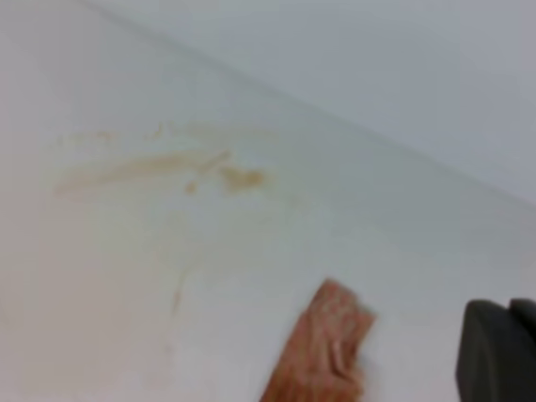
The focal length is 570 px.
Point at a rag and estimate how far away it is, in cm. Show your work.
Position in the image: (322, 350)
Edges: (289, 337), (359, 369)
Size in the image = sqrt((359 - 289)**2 + (369 - 337)**2) = 77 px
Physical size ~ 6.2 cm
Distance from the camera = focal length * physical size / size in the image = 570 * 6.2 / 77 = 45.9 cm
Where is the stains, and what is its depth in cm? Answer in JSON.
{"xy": [167, 170], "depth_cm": 57.2}
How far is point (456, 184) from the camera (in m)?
0.605
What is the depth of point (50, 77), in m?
0.623
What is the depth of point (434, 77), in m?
0.541
